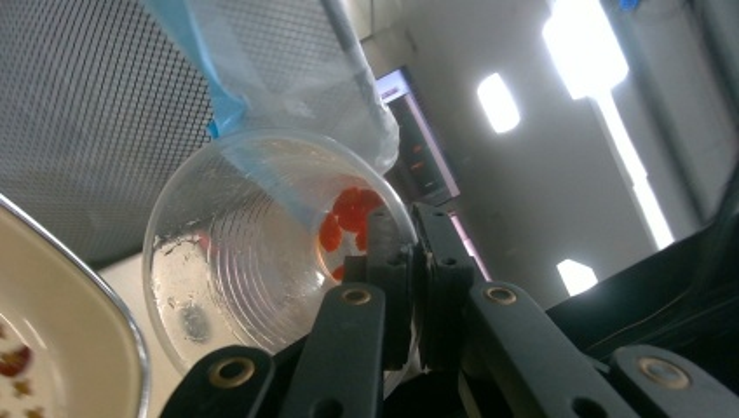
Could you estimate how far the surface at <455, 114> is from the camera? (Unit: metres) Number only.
3.124

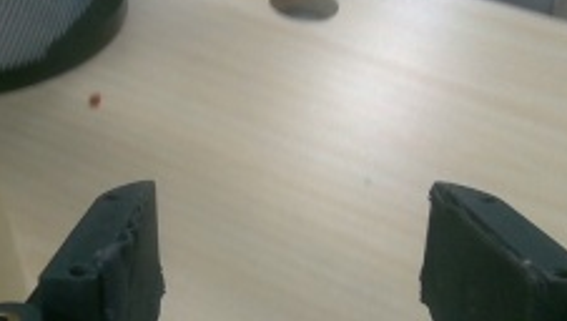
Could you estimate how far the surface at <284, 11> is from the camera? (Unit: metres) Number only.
0.404

